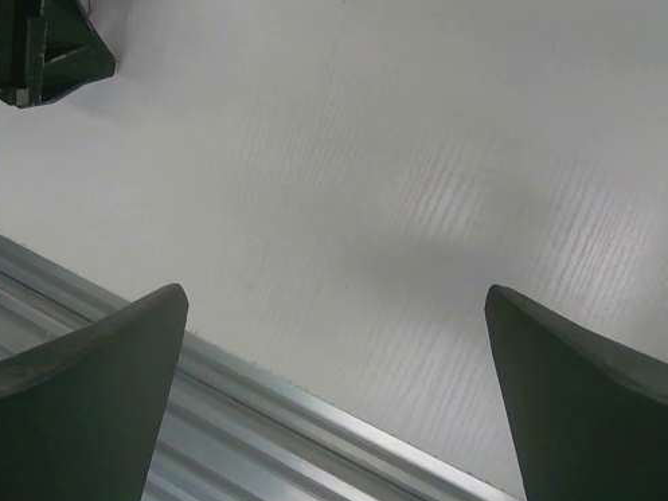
Of the surface at column 637, row 203 and the aluminium rail at column 309, row 429, is the latter farther from the camera? Yep
Which of these two is further from the camera: the surface at column 516, row 489, the surface at column 577, row 394? The surface at column 516, row 489
Tell me the distance from the viewpoint to the surface at column 144, row 59. Around 33.8 centimetres
Could you estimate how far the surface at column 85, row 137 is from the camera? Around 35.5 centimetres
If I'm looking through this camera, how far away is the surface at column 377, row 353? Around 30.9 centimetres
I want to know how far the surface at column 179, row 449 is from the camera. Around 35.0 centimetres
